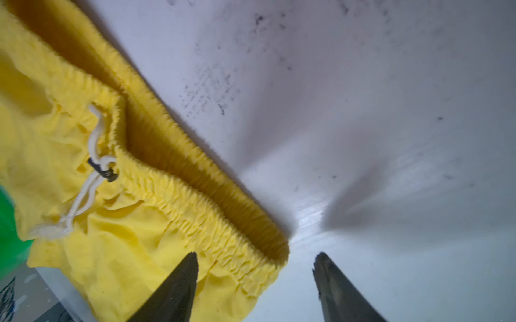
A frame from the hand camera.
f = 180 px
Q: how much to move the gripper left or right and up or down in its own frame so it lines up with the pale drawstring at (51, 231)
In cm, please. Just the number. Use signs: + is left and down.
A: [+28.3, +11.0]
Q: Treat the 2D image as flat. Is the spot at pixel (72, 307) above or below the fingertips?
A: below
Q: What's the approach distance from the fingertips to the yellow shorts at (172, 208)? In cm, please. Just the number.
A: 4.6
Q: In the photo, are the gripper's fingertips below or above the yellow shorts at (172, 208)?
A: below
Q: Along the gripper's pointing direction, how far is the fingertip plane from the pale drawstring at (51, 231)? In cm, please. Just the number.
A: 12.2
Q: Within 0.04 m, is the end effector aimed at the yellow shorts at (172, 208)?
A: no
